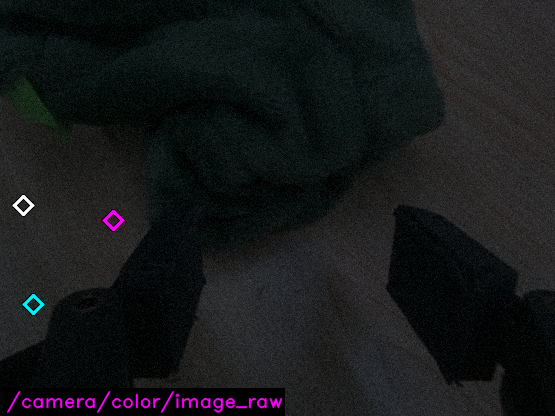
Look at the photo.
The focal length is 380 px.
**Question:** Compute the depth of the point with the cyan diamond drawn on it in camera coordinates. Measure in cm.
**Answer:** 12.1

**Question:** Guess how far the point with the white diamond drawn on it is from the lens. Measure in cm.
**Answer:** 13.4

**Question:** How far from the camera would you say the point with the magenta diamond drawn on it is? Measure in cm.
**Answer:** 13.5

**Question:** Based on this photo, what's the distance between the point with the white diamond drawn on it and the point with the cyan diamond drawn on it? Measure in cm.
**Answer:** 3.7

